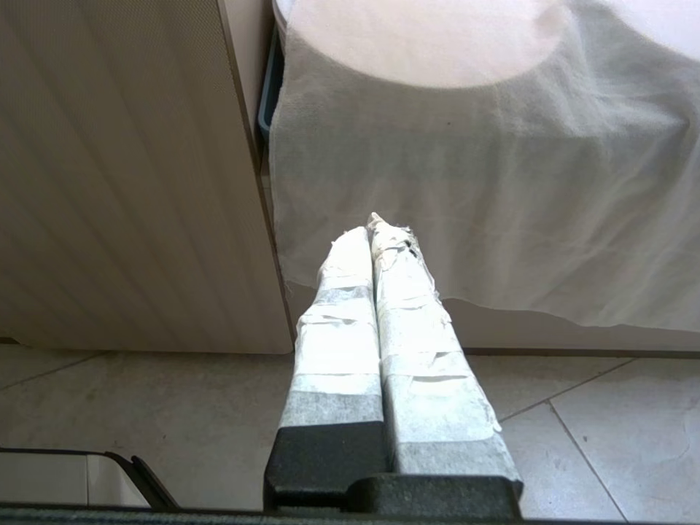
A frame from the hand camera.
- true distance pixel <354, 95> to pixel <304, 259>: 18.7cm
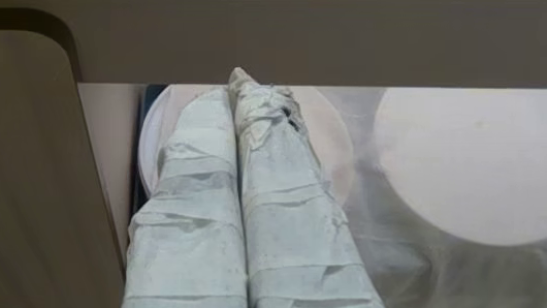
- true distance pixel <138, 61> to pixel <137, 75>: 1.7cm
